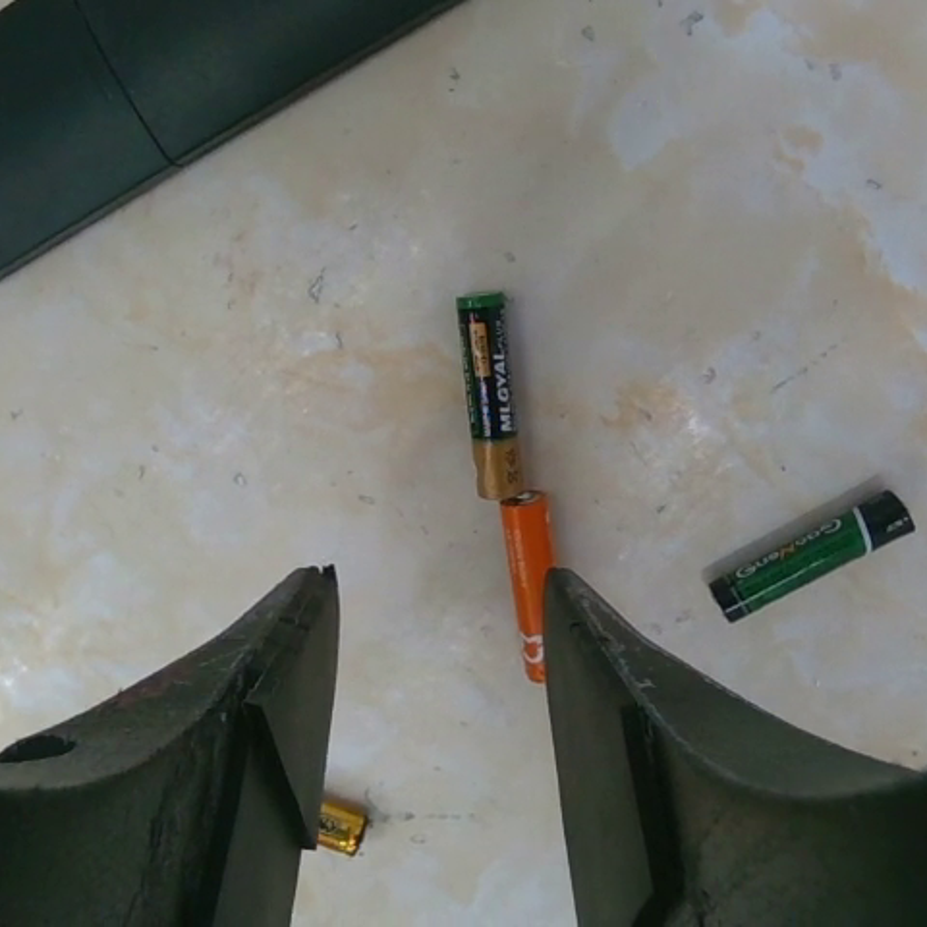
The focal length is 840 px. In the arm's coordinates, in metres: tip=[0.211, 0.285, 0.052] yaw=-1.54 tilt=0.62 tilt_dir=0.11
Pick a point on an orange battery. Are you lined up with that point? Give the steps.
Orange battery: at (526, 520)
Spot straight below the gripper: (447, 519)
Error right in the picture ≈ 0.017 m
Error up in the picture ≈ 0.002 m
Picture right, in the arm's axes = (cos(yaw), sin(yaw)) = (cos(-1.54), sin(-1.54)) = (0.031, -1.000)
Picture up, in the arm's axes = (-sin(yaw), cos(yaw)) = (1.000, 0.031)
Move = error right × picture right + error up × picture up = 0.017 × (0.031, -1.000) + 0.002 × (1.000, 0.031) = (0.003, -0.017) m
New position = tip + move = (0.211, 0.285) + (0.003, -0.017) = (0.214, 0.268) m
Distance to move = √(0.003² + (-0.017)²) = 0.017 m
Lined up (within 0.02 m)? 0.017 < 0.02, so yes
